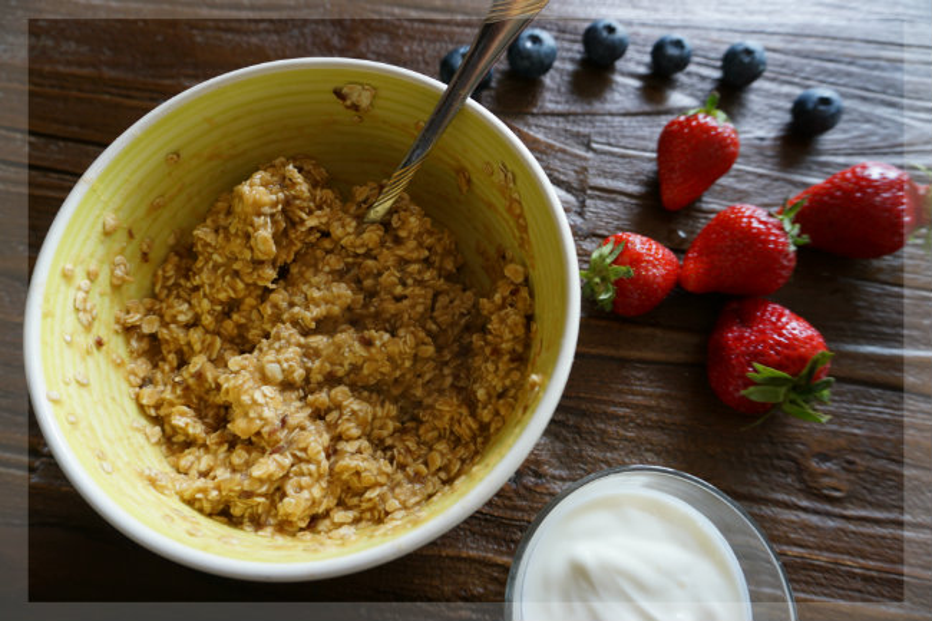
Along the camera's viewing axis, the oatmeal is 13.0 in out.
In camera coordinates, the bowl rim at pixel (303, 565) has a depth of 11.2 in.
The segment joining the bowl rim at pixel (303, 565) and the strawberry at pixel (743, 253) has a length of 6.9 in.
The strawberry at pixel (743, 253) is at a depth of 14.1 in.
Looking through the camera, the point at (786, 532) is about 14.0 in away.
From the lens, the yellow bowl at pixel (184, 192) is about 13.4 in away.
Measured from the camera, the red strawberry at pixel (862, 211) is 14.6 in away.
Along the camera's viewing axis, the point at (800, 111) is 15.3 in out.
